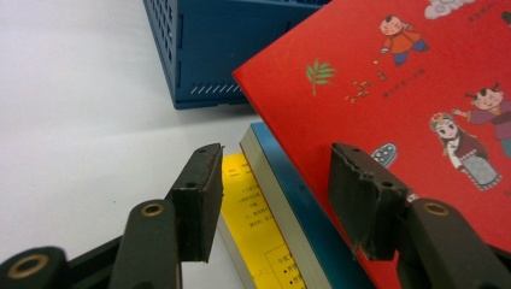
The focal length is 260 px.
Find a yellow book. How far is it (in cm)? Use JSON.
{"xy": [263, 260], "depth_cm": 14.5}
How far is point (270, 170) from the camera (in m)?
0.17
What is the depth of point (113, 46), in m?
0.26
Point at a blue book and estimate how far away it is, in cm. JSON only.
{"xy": [329, 267], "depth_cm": 13.5}
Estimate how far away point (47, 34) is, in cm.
24.7
